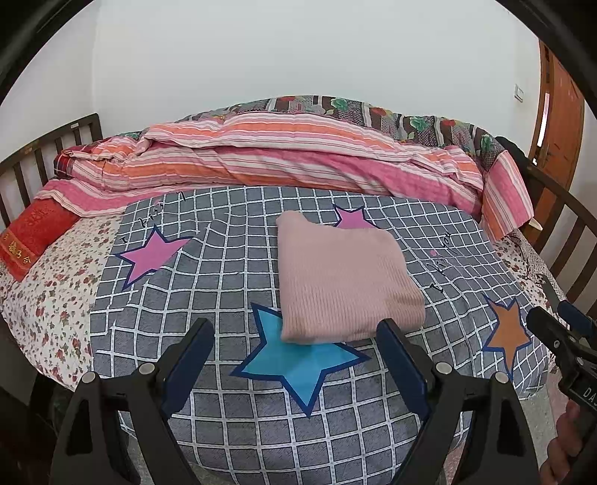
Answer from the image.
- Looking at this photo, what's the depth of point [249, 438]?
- ~8.4 inches
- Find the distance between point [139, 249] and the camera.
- ~16.0 inches
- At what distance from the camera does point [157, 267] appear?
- ~14.7 inches
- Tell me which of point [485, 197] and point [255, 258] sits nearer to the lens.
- point [255, 258]
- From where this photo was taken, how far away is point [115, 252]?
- ~15.2 inches
